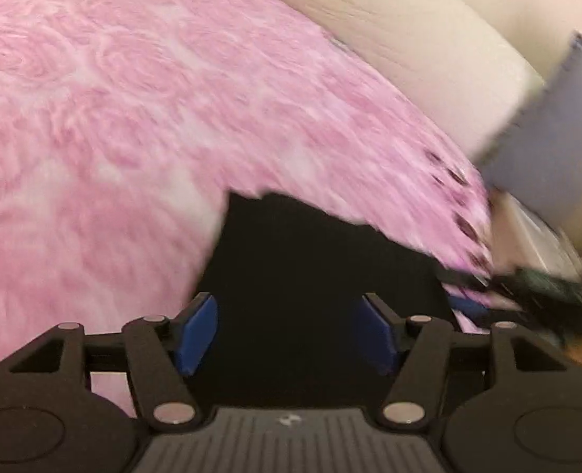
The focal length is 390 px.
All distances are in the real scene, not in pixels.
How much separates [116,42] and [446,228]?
488 mm

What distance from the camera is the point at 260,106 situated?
0.46 metres

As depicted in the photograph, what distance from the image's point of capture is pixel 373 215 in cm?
43.9

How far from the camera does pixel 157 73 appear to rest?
38.5 cm

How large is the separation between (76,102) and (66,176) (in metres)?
0.09

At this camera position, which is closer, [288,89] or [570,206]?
[288,89]

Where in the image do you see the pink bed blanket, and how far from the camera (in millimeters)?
(50,144), 261 millimeters

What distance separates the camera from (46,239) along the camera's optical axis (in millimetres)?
222

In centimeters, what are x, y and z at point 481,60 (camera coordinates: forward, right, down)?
(71.2, 41.2, -37.1)

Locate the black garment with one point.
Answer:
(297, 286)

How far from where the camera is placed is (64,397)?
2.36 inches

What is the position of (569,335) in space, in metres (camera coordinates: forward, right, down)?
(0.284, 0.253, 0.096)

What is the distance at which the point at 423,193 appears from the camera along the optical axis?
1.788ft

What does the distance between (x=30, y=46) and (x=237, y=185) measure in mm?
261

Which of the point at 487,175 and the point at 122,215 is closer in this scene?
the point at 122,215

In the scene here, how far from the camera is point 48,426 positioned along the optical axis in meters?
0.05

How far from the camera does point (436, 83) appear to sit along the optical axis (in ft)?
2.45

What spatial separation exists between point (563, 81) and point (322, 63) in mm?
533

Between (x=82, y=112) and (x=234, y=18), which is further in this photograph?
(x=234, y=18)
